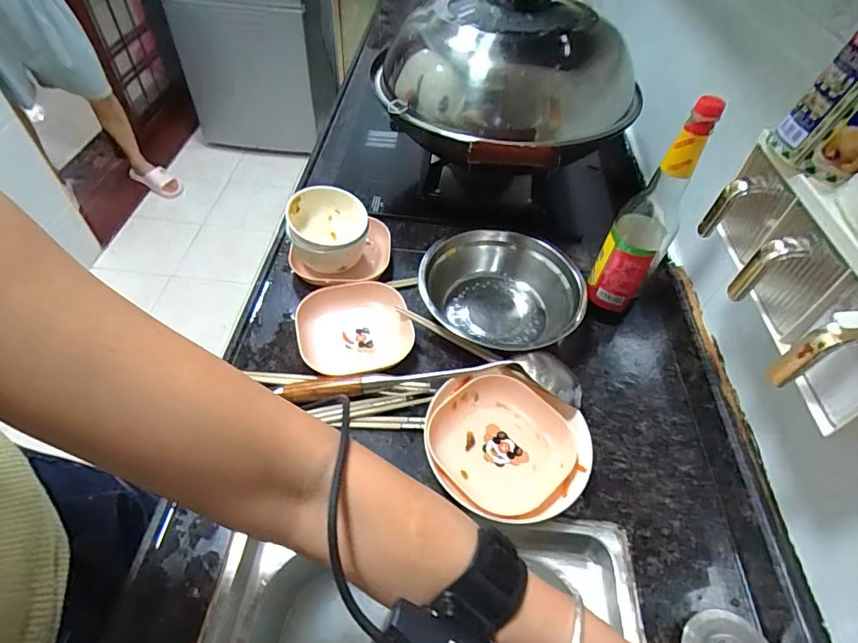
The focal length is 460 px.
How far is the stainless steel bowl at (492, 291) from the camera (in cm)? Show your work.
Opposite edges: (419, 291), (587, 291)
Real span ≈ 22.3 cm
Span in the image = 587 − 419 = 168 px
Distance from the camera = focal length × real span / span in the image = 460 × 22.3 / 168 = 61.1 cm
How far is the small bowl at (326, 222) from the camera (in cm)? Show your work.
Opposite edges: (285, 217), (368, 217)
Real span ≈ 11.6 cm
Span in the image = 368 − 285 = 83 px
Distance from the camera = focal length × real span / span in the image = 460 × 11.6 / 83 = 64.3 cm
